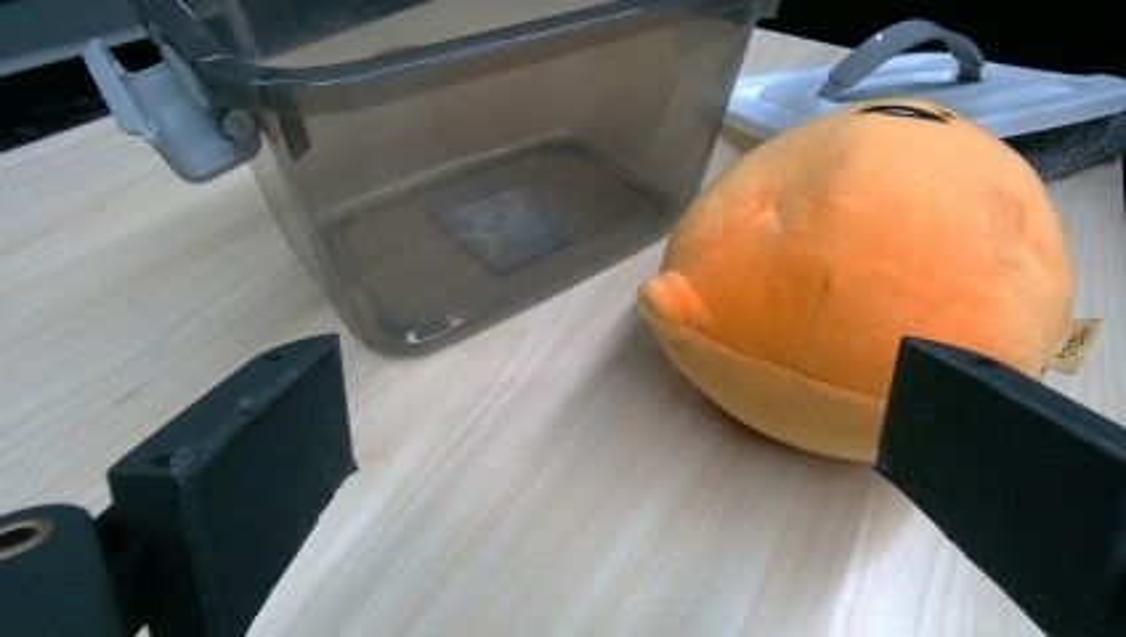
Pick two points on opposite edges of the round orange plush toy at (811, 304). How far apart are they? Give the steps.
True span: about 12.6 cm
Edges: (681, 370), (1044, 189)
Span in the image = sqrt((1044 - 681)^2 + (370 - 189)^2) = 406 px
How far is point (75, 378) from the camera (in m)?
0.237
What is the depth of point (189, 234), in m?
0.307
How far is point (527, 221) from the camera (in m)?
0.234
